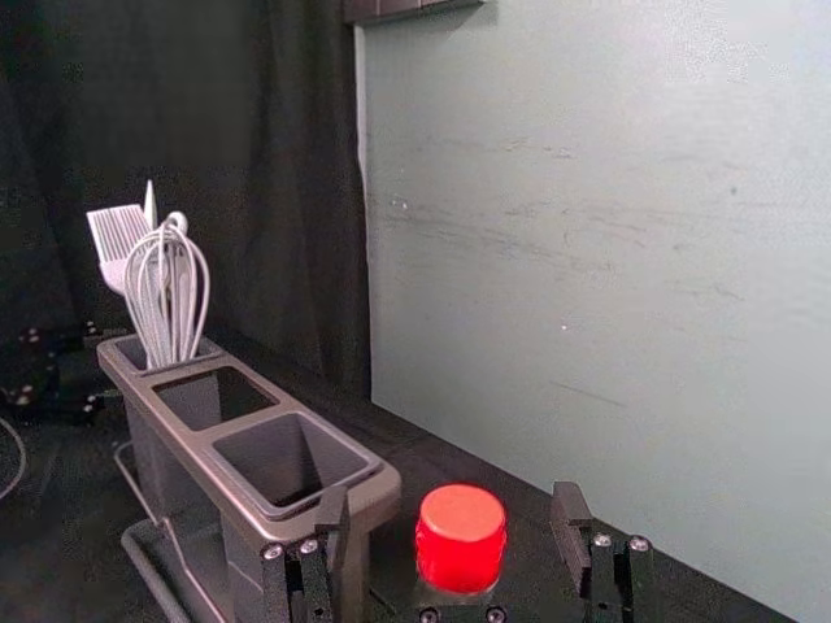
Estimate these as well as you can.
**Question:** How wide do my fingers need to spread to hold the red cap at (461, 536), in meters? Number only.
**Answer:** 0.033

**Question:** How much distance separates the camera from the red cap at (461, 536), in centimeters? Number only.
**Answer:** 17.1

